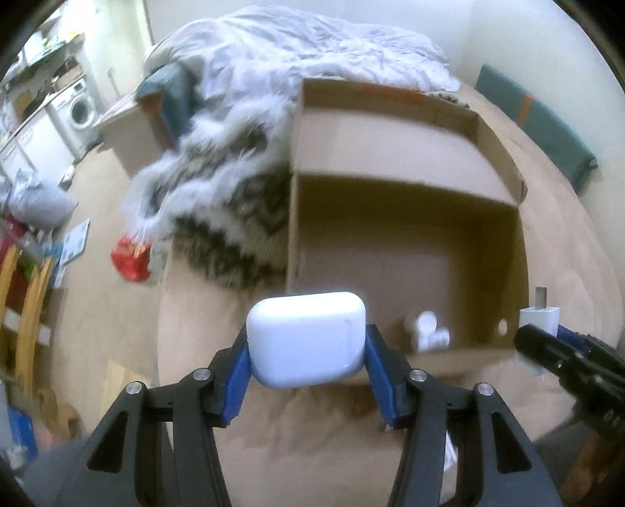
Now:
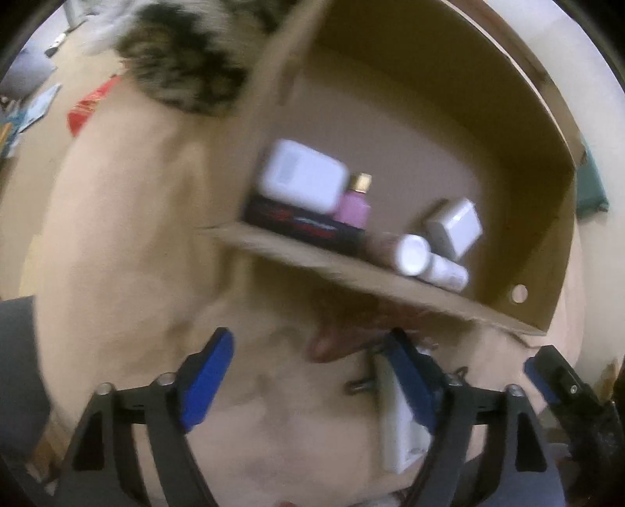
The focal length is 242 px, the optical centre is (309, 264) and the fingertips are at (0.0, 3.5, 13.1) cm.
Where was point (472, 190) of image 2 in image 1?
[441, 268]
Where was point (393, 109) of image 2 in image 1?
[368, 244]
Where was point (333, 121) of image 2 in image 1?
[331, 274]
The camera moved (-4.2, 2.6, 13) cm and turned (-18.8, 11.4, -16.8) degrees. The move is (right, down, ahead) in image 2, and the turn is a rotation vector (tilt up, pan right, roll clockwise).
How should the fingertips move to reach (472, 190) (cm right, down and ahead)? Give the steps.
In image 1: (441, 268)
Lens distortion: too large to triangulate
Depth ≈ 20.1 cm
Right of the camera ≈ 17.0 cm
Down from the camera ≈ -7.8 cm
Offset = (right, down, depth) − fingertips = (17.0, -7.8, 20.1) − (0.0, 3.5, 13.1) = (17.0, -11.3, 7.0) cm
Between the fingers? no
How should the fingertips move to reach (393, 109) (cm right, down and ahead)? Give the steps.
In image 1: (368, 244)
Lens distortion: too large to triangulate
Depth ≈ 17.0 cm
Right of the camera ≈ 7.3 cm
Down from the camera ≈ -13.7 cm
Offset = (right, down, depth) − fingertips = (7.3, -13.7, 17.0) − (0.0, 3.5, 13.1) = (7.3, -17.2, 3.9) cm
Between the fingers? no
